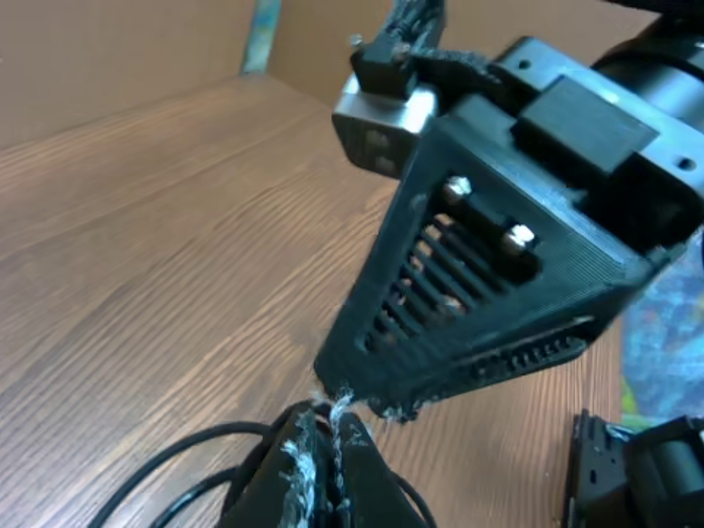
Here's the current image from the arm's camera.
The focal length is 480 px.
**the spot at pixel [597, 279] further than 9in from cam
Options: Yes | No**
No

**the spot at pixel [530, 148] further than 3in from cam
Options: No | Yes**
Yes

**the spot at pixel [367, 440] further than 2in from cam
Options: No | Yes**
Yes

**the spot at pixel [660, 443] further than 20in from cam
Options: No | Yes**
No

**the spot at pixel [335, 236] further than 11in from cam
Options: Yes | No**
Yes

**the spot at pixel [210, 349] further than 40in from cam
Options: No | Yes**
No

